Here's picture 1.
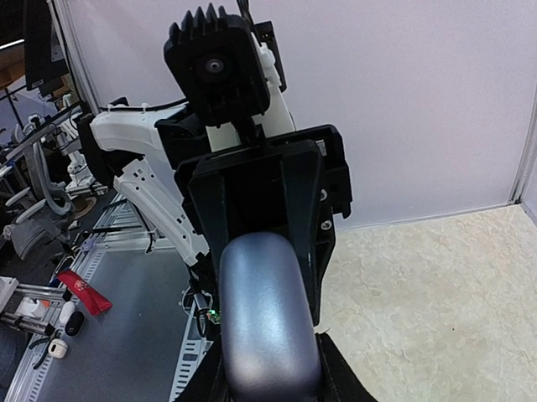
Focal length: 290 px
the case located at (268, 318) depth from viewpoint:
7 centimetres
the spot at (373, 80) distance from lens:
48 centimetres
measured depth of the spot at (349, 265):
56 centimetres
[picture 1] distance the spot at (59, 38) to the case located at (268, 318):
66 centimetres
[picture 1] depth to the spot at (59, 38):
41 centimetres
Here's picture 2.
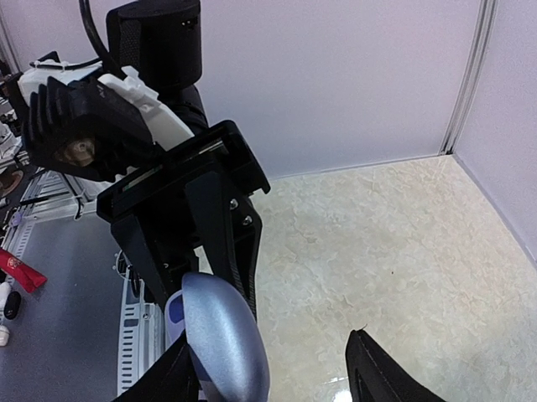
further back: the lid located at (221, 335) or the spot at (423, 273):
The spot at (423, 273)
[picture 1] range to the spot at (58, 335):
50 centimetres
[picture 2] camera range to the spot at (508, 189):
53 centimetres
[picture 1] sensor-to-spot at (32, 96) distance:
259 centimetres
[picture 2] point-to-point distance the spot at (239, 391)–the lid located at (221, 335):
2 centimetres
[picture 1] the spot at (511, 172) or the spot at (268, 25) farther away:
The spot at (511, 172)
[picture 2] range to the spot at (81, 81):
8 centimetres
